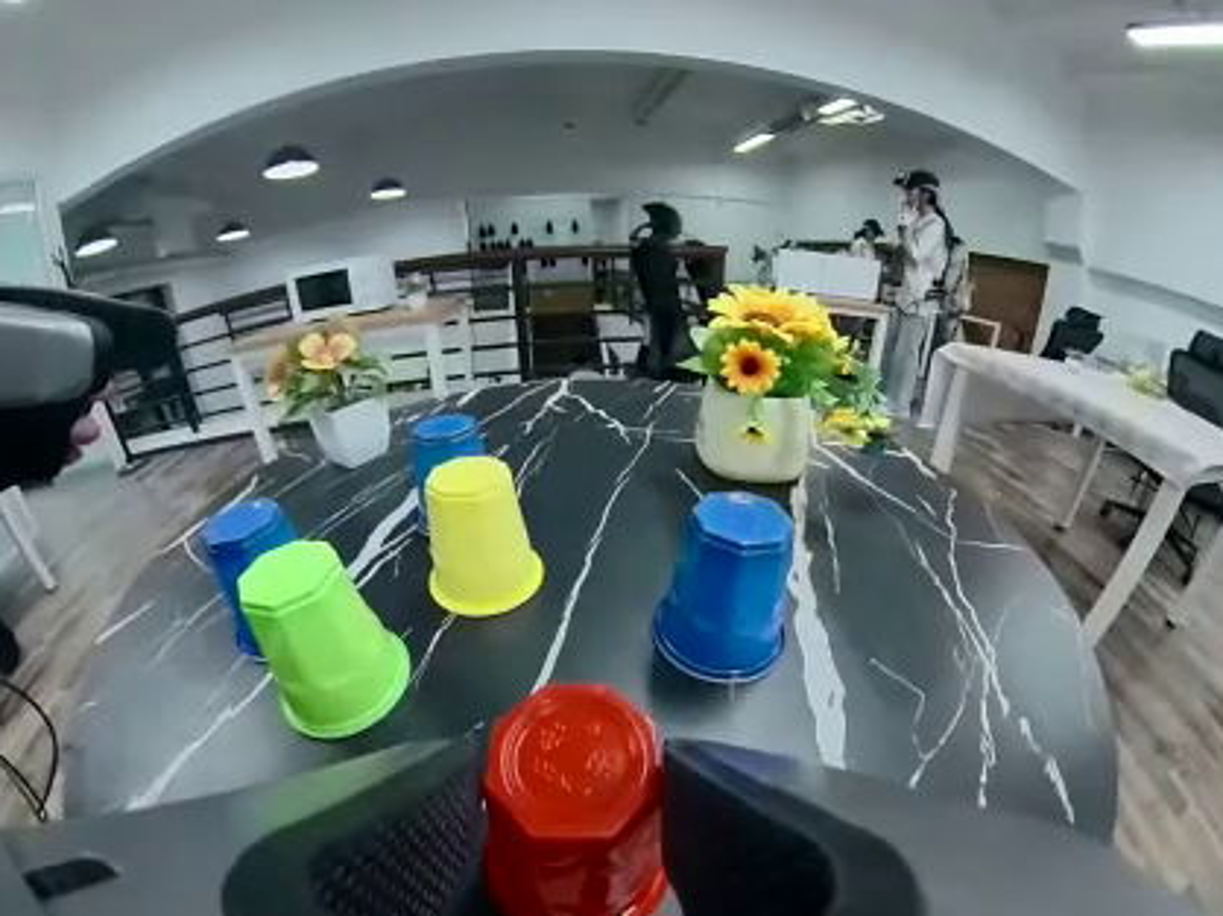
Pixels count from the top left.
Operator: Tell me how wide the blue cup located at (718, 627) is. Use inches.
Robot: Close to 2.1 inches.
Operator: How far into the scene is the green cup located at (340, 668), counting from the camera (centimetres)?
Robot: Roughly 18.5 centimetres.
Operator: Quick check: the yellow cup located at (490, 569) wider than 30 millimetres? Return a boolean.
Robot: true
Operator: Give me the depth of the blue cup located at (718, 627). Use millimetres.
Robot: Approximately 206 millimetres.
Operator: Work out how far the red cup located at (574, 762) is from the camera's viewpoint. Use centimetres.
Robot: 10.7 centimetres or so.
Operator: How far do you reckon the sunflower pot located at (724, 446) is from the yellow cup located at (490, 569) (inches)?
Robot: 9.6 inches or so.
